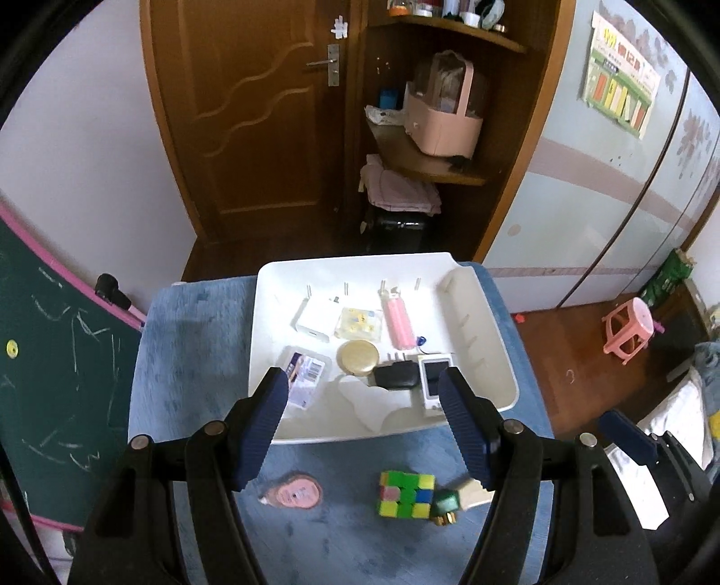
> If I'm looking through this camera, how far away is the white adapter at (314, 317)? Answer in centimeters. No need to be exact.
Roughly 39 cm
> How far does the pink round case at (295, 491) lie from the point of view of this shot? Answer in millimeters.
Roughly 261 mm
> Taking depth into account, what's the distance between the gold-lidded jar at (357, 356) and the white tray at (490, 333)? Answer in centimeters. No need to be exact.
Roughly 18 cm
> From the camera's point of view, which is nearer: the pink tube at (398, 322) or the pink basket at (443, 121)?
The pink tube
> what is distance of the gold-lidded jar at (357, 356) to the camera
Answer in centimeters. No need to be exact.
Roughly 37 cm
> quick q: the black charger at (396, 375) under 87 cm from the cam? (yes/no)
Yes
